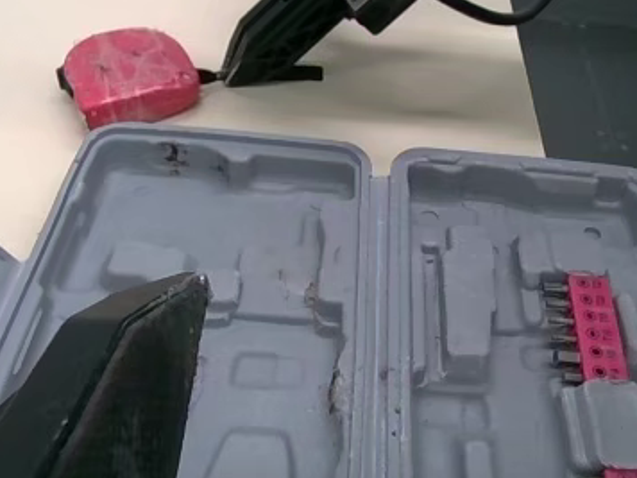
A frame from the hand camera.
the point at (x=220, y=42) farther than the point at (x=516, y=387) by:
0.143 metres.
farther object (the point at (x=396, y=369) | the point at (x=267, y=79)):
The point at (x=267, y=79).
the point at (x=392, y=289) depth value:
0.254 metres.
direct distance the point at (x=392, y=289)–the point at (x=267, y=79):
0.154 metres.
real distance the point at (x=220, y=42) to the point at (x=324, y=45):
0.055 metres.
